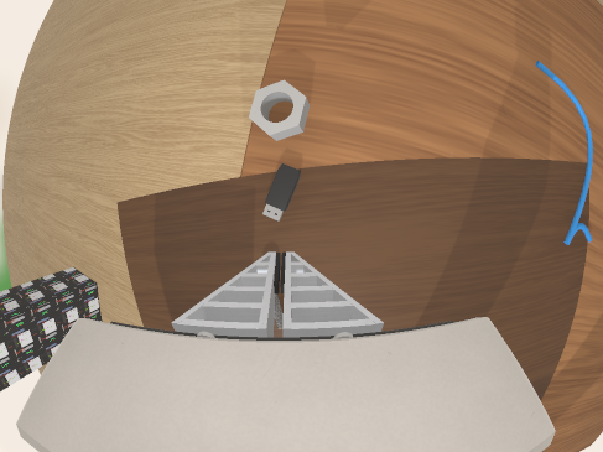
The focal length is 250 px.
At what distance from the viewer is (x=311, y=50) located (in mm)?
173

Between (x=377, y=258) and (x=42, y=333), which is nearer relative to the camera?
(x=377, y=258)

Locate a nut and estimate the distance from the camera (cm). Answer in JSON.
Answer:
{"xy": [270, 100], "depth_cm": 17.5}

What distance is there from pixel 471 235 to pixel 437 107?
4.20 inches

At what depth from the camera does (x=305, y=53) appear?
0.17 meters

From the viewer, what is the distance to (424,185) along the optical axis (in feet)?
0.57

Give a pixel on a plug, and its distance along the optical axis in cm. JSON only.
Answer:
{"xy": [281, 191], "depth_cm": 18.5}

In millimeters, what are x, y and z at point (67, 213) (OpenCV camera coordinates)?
(-1734, -102, 1277)

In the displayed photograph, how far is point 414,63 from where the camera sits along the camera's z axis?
16.1 centimetres

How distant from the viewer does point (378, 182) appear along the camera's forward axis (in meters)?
0.18

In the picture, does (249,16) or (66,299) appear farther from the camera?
(66,299)

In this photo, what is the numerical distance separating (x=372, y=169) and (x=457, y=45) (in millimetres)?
148

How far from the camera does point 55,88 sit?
3.948ft

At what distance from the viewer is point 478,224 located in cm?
16.9

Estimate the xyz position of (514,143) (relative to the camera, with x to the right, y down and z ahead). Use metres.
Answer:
(0.185, -0.073, 0.153)

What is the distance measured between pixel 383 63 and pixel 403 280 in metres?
0.18

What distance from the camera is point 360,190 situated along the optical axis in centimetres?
18.3

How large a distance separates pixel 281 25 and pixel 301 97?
0.09 m
